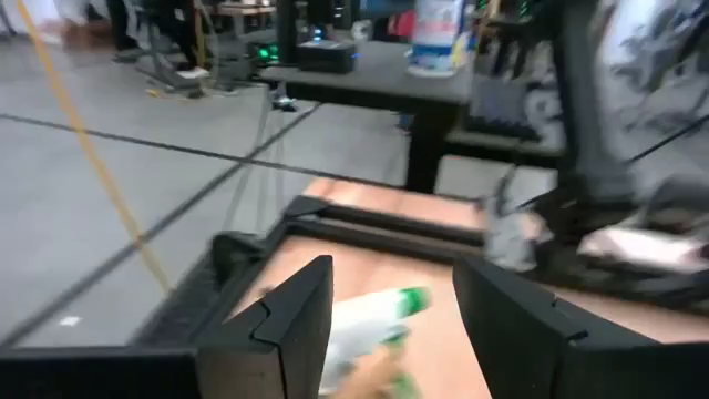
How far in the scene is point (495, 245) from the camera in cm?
48.9

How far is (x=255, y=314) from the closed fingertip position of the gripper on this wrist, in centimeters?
5.1

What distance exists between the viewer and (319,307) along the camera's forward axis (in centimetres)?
8.4

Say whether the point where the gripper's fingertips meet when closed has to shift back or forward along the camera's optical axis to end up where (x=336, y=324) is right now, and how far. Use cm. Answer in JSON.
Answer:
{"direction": "forward", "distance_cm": 7.2}

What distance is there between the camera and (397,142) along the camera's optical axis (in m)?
3.009

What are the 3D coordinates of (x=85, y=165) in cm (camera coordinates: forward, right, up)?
(239.4, -183.3, 25.4)

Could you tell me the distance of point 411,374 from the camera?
0.344m

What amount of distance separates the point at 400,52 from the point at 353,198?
57.4 cm

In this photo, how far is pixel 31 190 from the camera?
6.915 ft

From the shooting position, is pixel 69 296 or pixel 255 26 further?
pixel 255 26

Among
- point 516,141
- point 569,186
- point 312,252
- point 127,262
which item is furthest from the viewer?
point 127,262

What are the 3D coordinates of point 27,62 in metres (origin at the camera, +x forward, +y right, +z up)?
(4.528, -4.207, 1.792)

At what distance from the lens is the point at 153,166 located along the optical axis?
242.7 cm

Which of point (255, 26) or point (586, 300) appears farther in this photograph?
point (255, 26)

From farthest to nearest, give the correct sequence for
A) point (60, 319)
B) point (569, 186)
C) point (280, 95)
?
1. point (60, 319)
2. point (280, 95)
3. point (569, 186)

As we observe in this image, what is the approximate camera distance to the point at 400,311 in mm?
191

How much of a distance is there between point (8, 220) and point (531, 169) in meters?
2.453

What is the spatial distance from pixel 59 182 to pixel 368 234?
2518mm

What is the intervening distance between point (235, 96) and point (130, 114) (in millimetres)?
1017

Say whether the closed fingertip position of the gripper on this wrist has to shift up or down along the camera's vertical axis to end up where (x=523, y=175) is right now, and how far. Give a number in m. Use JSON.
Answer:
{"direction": "up", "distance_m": 0.070}

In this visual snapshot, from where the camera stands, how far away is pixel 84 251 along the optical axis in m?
1.687

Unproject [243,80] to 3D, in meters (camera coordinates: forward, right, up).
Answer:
(4.173, -1.334, 1.436)

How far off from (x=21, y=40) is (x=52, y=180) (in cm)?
457.4

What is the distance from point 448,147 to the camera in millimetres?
764

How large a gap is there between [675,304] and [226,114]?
349.1cm

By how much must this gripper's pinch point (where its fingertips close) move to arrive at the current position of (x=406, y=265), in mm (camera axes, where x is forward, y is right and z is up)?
(369, 55, -64)

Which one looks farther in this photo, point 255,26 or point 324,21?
point 255,26
